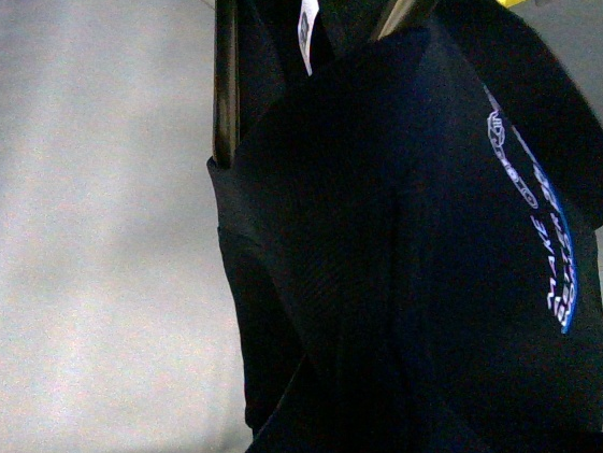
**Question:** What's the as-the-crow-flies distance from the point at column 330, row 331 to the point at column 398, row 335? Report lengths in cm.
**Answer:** About 1.1cm

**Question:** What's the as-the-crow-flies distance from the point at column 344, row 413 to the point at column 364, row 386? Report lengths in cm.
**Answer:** About 0.5cm

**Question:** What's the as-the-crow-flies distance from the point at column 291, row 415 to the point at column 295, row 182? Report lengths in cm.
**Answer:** About 3.7cm

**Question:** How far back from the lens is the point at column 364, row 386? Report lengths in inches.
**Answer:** About 2.7in

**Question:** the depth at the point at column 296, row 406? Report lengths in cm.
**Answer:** About 6.5cm

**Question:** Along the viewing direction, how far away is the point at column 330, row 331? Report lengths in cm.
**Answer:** About 7.0cm

